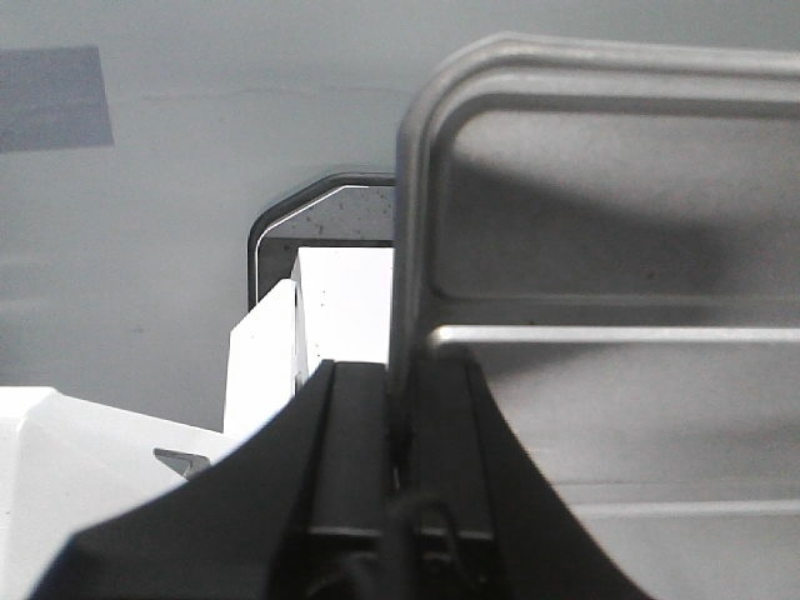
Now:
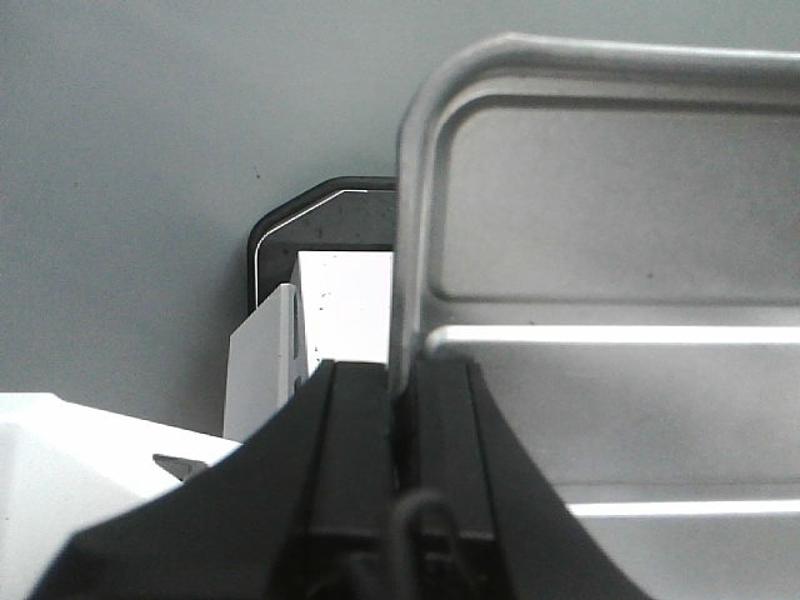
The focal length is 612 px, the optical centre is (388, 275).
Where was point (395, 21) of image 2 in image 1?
[393, 19]
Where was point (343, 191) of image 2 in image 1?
[343, 187]
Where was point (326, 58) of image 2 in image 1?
[326, 54]
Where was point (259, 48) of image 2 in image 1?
[260, 44]
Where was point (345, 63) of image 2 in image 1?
[344, 59]
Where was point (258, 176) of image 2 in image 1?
[258, 170]
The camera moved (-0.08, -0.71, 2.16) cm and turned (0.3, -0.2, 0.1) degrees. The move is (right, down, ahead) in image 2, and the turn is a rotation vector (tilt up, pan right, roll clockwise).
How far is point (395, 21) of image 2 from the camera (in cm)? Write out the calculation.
Same point in image 1: (393, 19)
Lens distortion: small
With the camera's turn undone = (393, 19) rotated by (-0.3, 0.2, -0.1) degrees = (395, 23)
Disparity in y = 23 − 21 = 2 px, too small to triangulate
Depth ≈ 94.8 cm
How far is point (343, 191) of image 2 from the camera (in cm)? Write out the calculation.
Same point in image 1: (343, 187)
Lens distortion: small
With the camera's turn undone = (343, 187) rotated by (-0.3, 0.2, -0.1) degrees = (345, 190)
Disparity in x = 345 − 343 = 2 px, too small to triangulate
Depth ≈ 93.5 cm
